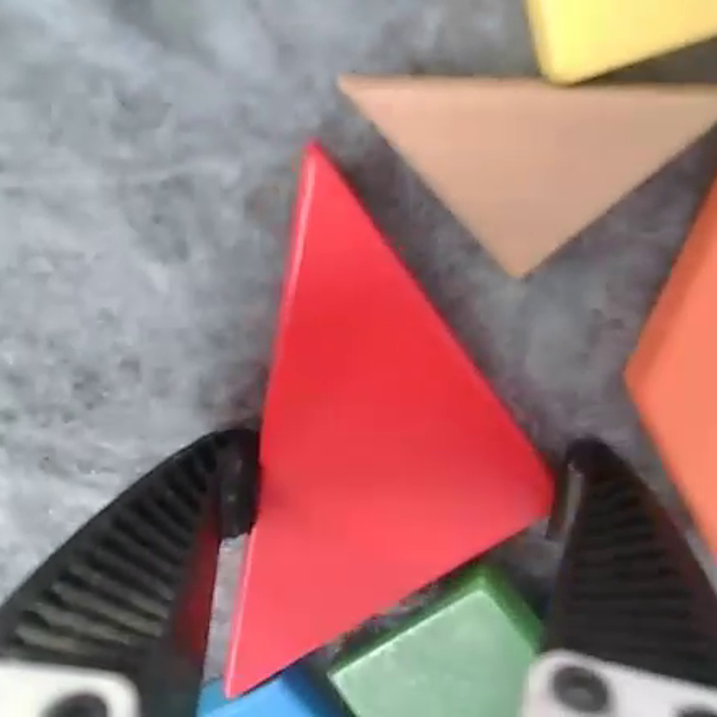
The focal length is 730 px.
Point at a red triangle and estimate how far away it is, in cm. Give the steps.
Pixel: (403, 472)
Endpoints: (265, 419), (539, 460)
Size in pixels = √((539 - 265)² + (460 - 419)²) = 277 px
Physical size ≈ 4.2 cm
Depth = focal length × physical size / size in pixels = 730 × 4.2 / 277 = 11.1 cm
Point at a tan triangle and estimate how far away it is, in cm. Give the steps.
Pixel: (528, 158)
Endpoints: (537, 264), (542, 84)
Size in pixels = √((542 - 537)² + (264 - 84)²) = 180 px
Physical size ≈ 2.3 cm
Depth = focal length × physical size / size in pixels = 730 × 2.3 / 180 = 9.3 cm
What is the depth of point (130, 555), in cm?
9.1
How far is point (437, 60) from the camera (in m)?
0.09
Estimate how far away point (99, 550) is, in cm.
9.1
